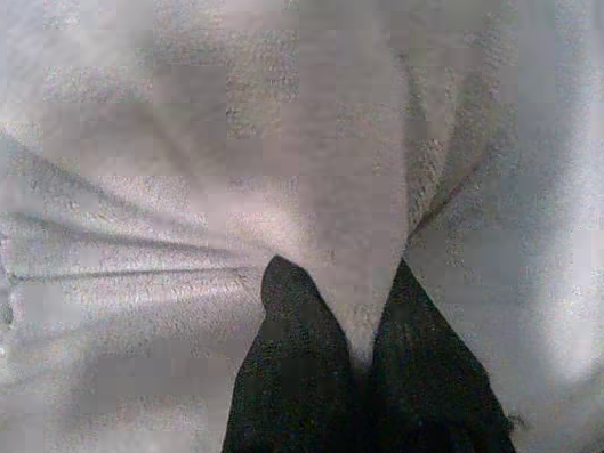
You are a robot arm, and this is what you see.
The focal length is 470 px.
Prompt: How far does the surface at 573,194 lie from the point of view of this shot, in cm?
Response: Depth: 10.1 centimeters.

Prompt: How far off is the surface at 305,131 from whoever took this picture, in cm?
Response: It's about 7.2 centimeters away.

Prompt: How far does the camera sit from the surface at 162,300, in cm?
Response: About 10.2 centimeters.

